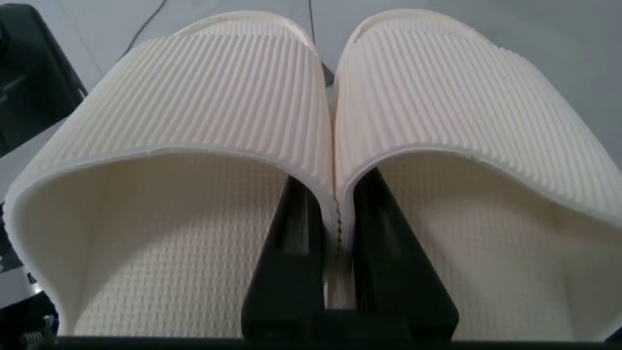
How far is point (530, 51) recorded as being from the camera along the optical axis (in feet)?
1.223
